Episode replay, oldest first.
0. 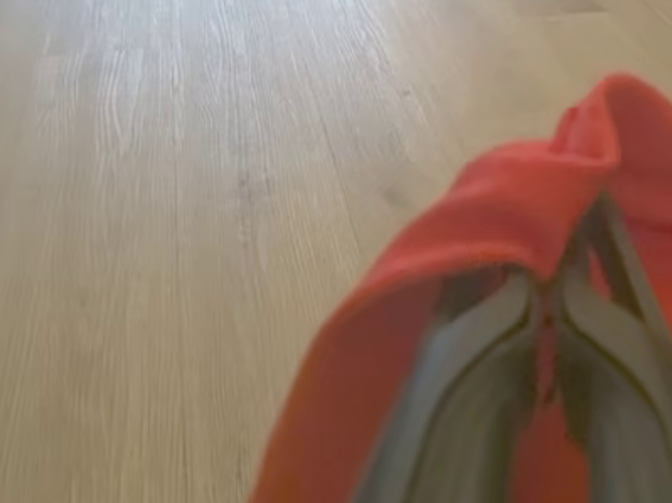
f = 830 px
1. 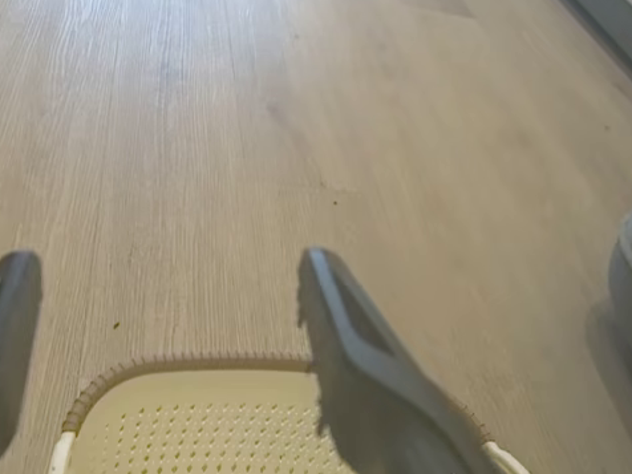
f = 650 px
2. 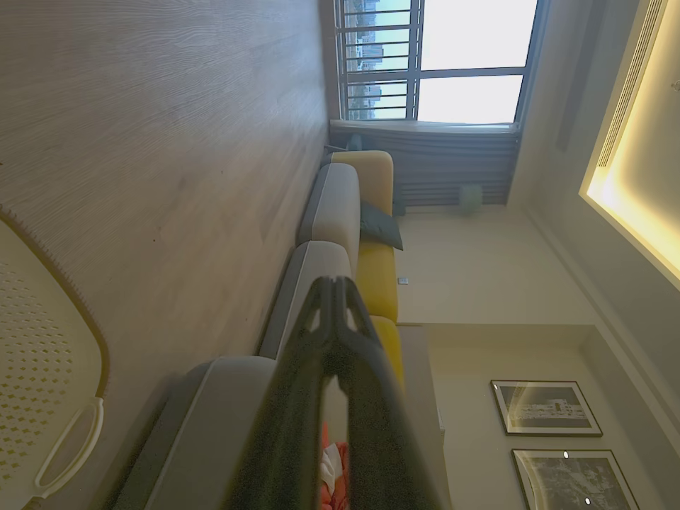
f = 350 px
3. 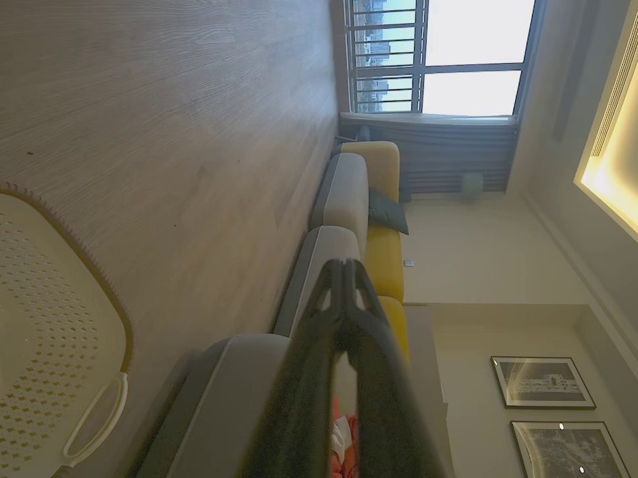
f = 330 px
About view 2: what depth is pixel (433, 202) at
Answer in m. 4.33
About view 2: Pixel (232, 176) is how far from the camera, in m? 1.21
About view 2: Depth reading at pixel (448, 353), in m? 3.09
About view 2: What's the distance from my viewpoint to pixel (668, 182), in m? 2.68
